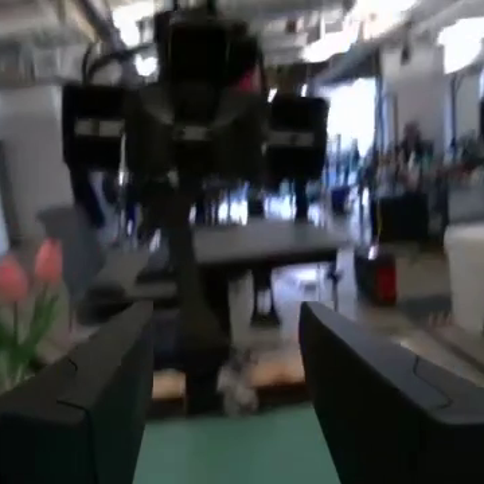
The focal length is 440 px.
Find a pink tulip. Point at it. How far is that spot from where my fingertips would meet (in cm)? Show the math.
Where the fingertips would meet: at (231, 318), depth ≈ 10.9 cm
Pink tulip: at (11, 277), depth ≈ 45.9 cm
Ahead = object depth - fingertip depth = 45.9 - 10.9 = 35.0 cm
Right of the fingertips ≈ -19.7 cm
Down from the fingertips ≈ 1.7 cm
Distance = sqrt(ahead^2 + right^2 + down^2) = sqrt(35.0^2 + (-19.7)^2 + 1.7^2) = 40.2 cm
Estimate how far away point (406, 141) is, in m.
4.647
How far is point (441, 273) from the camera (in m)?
3.792
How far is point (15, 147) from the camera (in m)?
4.856
